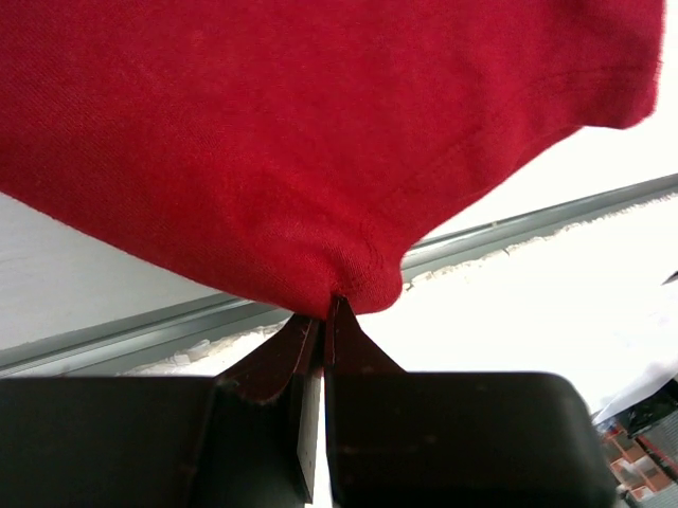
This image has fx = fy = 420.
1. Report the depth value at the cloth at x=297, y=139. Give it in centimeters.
12.3 cm.
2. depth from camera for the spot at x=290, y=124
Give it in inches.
4.7 in.
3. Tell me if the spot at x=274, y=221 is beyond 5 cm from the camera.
Yep.
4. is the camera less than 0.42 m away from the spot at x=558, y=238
Yep.
